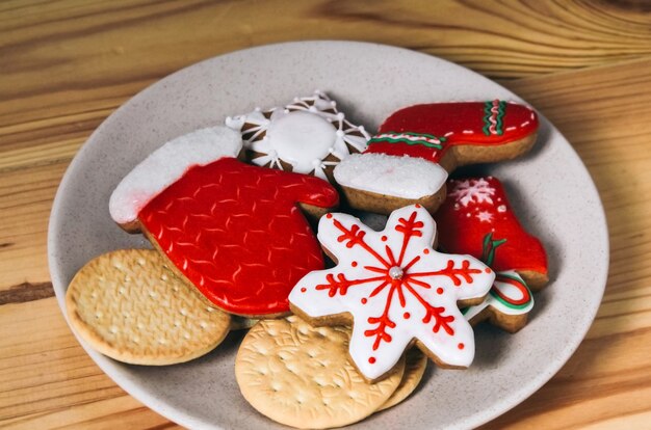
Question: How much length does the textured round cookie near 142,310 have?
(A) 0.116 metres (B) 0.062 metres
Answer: B

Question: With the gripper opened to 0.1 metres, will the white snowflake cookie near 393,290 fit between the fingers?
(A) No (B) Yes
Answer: B

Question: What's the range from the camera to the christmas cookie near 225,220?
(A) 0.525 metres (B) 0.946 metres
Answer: A

